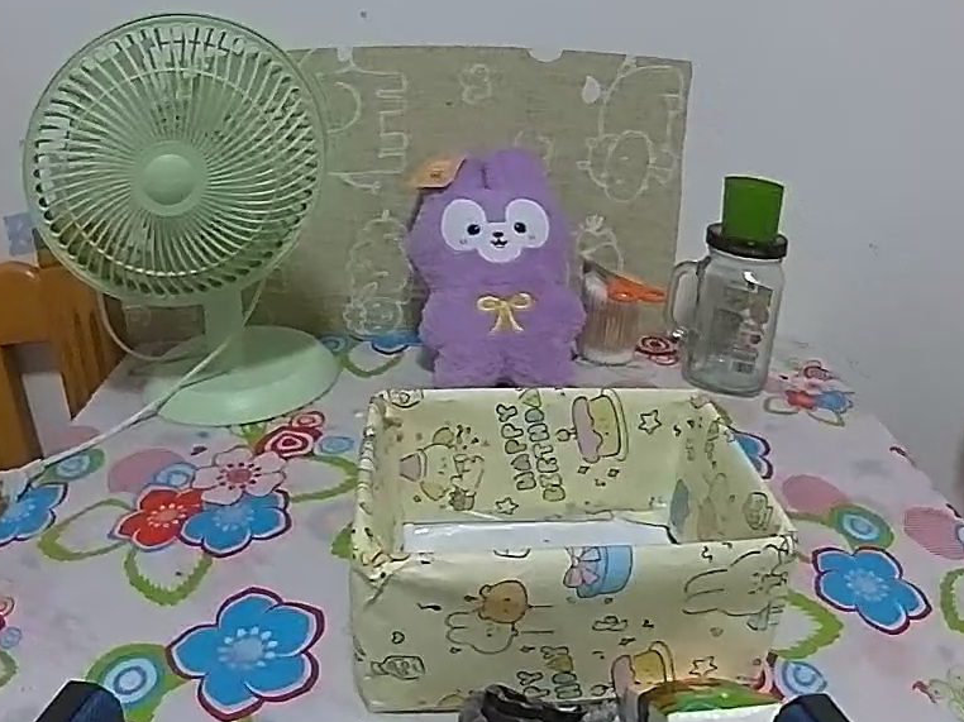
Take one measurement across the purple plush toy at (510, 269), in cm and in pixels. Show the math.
Real size: about 12.4 cm
Opposite edges: (426, 282), (568, 261)
Apparent size = sqrt((568 - 426)^2 + (282 - 261)^2) = 144 px
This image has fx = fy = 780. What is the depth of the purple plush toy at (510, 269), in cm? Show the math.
Depth = focal length * real size / apparent size = 780 * 12.4 / 144 = 67.2 cm
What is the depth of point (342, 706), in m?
0.372
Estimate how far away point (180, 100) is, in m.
0.453
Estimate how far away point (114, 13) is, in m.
0.597
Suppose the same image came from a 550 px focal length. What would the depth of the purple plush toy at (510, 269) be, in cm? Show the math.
Depth = focal length * real size / apparent size = 550 * 12.4 / 144 = 47.4 cm
